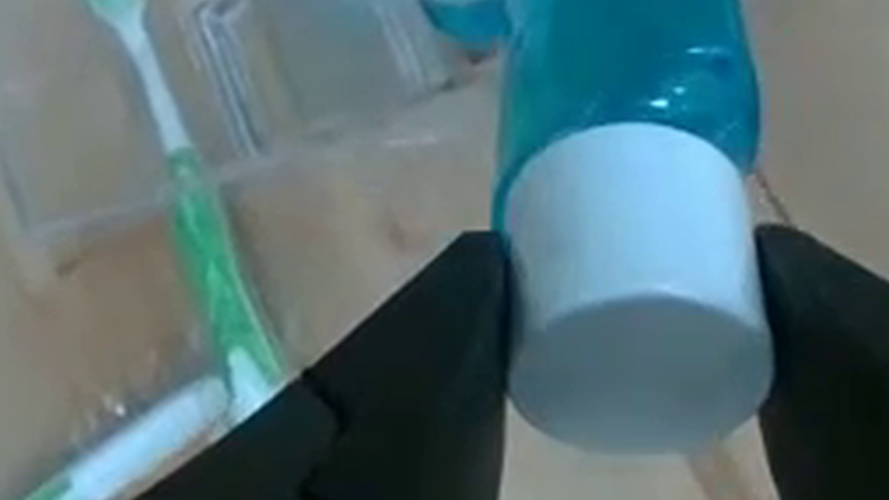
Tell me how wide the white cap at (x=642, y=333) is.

About 1.9 centimeters

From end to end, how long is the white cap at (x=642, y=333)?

About 2.7 centimeters

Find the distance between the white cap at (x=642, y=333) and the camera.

About 8.9 centimeters

